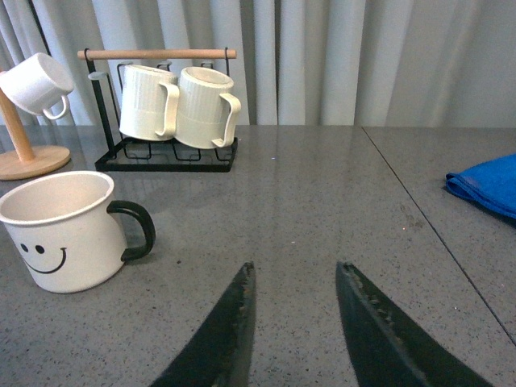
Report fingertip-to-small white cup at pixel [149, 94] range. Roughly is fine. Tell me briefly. About 15 inches from the small white cup at pixel [149, 94].
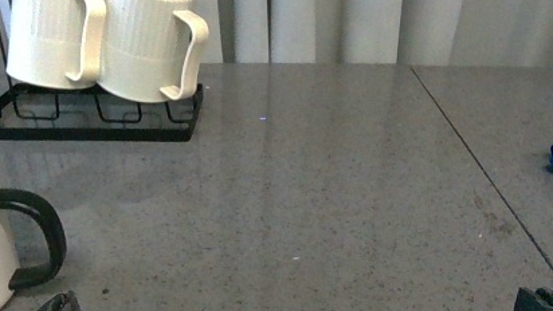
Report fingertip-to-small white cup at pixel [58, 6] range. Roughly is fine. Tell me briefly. About 15 inches from the small white cup at pixel [58, 6].
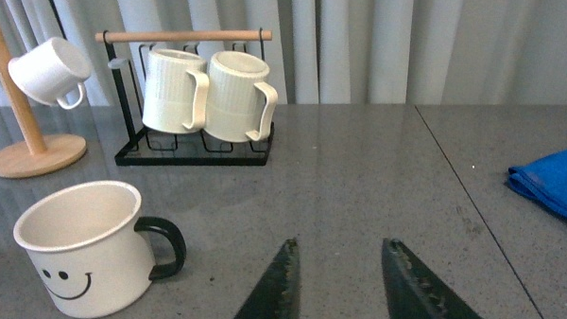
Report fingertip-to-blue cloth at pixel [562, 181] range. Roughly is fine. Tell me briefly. About 18 inches from the blue cloth at pixel [562, 181].
